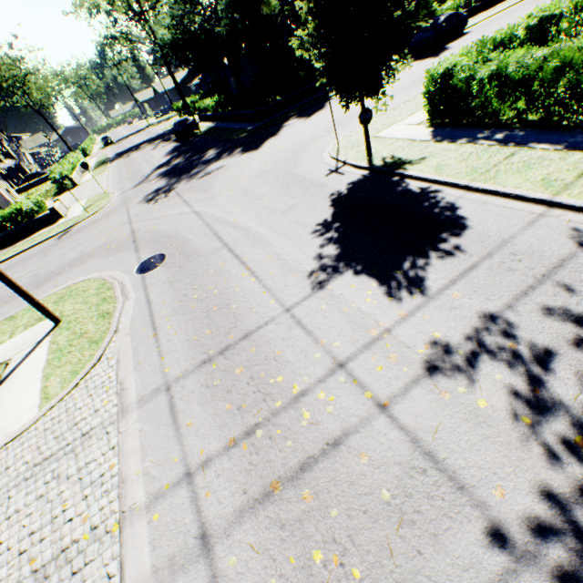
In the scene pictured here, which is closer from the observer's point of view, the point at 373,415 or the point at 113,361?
the point at 373,415

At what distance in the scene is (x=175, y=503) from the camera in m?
3.89

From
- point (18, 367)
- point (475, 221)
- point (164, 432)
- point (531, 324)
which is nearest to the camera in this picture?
point (531, 324)

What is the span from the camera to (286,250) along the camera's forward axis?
25.3 feet

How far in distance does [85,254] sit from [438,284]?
14.0 meters

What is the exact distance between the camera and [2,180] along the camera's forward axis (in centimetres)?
3662

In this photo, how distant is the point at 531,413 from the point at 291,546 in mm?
3109

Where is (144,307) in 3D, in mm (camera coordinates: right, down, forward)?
(-3982, 432, 7891)

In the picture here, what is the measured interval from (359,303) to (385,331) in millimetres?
821

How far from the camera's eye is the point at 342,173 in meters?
10.4

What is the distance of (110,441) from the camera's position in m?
4.96

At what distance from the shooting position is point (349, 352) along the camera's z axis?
4777 mm

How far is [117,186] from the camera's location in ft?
73.9

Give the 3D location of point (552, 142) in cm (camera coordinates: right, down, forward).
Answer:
(652, -372, 729)

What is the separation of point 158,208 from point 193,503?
13.8m

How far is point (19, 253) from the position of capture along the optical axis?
1666 centimetres

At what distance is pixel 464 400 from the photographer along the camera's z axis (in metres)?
3.71

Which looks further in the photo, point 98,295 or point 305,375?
point 98,295

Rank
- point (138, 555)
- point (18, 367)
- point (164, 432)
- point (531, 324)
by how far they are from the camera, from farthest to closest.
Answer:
point (18, 367)
point (164, 432)
point (531, 324)
point (138, 555)

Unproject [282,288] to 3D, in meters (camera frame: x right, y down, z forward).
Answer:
(-0.20, -0.07, 6.58)

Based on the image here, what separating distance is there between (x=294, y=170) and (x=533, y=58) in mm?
7692

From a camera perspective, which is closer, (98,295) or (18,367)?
(18,367)

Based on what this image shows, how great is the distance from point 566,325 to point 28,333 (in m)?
12.6
